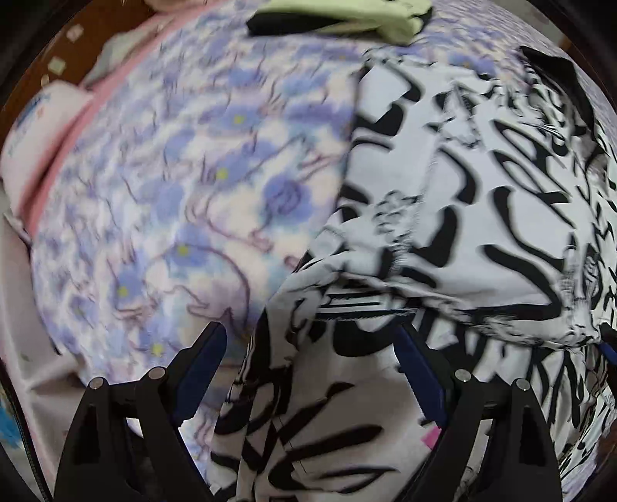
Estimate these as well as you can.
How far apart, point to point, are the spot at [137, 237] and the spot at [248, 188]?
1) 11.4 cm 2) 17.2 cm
1
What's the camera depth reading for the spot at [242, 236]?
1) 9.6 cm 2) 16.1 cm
2
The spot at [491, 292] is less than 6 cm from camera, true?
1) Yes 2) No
2
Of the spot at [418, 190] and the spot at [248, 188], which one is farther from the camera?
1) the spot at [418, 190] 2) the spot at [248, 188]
2
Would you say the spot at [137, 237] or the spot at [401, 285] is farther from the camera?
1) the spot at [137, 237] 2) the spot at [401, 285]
1
